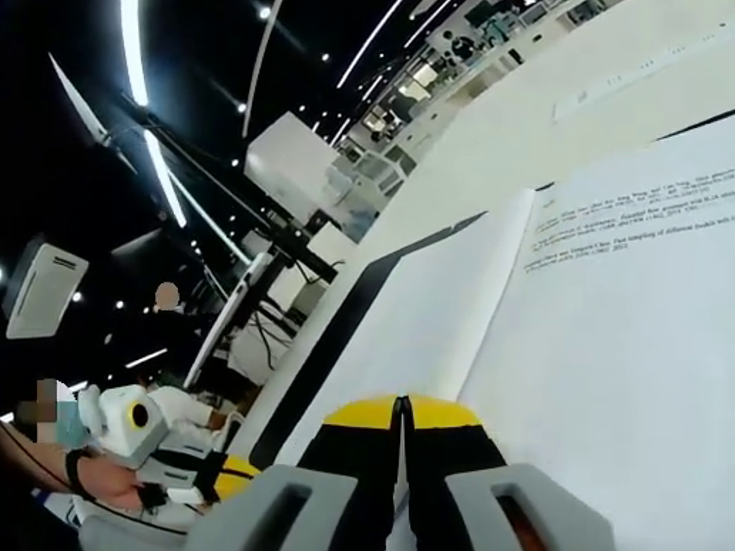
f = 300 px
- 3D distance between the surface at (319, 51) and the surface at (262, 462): 5064 millimetres.
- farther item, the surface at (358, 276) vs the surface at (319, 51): The surface at (319, 51).
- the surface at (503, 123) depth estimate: 377 millimetres.
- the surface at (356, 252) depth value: 586 millimetres.
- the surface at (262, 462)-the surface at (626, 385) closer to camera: The surface at (626, 385).
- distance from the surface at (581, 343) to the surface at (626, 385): 26 millimetres.
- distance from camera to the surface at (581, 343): 84 millimetres.
